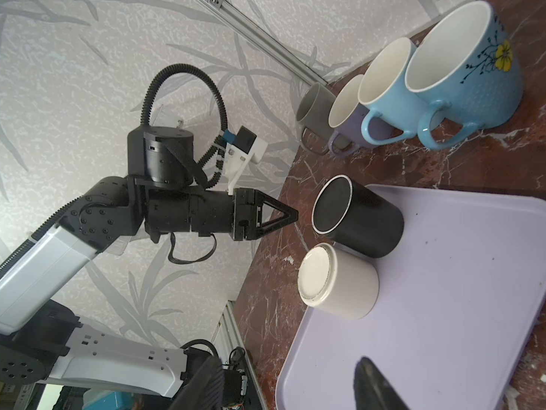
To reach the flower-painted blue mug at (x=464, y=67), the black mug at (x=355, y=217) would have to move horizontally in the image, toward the right.
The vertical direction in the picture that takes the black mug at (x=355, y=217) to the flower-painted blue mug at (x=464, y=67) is up.
